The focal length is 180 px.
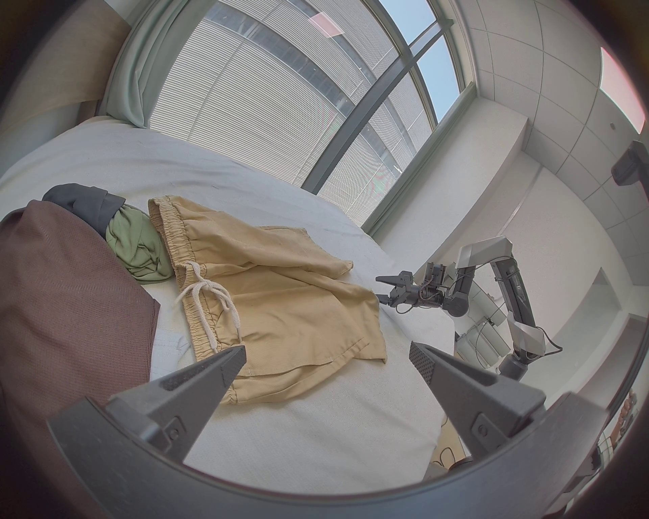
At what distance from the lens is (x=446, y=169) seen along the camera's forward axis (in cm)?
164.8

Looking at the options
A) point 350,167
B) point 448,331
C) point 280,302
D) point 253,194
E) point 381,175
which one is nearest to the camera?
point 280,302

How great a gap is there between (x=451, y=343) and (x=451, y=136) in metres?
2.315

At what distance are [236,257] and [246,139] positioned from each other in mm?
1165

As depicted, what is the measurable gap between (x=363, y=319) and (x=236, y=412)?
0.328 meters

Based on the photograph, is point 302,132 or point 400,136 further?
point 400,136

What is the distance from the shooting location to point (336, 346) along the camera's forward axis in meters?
0.278

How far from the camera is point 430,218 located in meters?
1.810

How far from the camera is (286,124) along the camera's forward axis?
1.031 meters

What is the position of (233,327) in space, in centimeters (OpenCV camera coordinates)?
(-11.6, 8.6, 19.9)

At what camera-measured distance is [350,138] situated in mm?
1221

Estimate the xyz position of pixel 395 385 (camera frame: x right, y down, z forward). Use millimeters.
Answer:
(142, 248, 285)

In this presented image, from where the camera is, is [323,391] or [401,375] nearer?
[323,391]

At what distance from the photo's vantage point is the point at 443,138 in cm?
158.4

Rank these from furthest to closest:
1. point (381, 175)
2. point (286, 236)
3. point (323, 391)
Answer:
point (381, 175) → point (286, 236) → point (323, 391)

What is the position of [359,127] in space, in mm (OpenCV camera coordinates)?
(286, -1074, 1191)

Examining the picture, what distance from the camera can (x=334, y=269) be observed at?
430 mm

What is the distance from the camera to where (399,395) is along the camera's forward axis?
10.51 inches

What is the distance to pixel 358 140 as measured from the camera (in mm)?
1335

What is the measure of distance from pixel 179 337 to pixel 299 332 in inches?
6.77

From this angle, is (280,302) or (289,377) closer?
(289,377)

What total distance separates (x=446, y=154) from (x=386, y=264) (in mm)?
1796

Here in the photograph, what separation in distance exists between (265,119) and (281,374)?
1361 millimetres
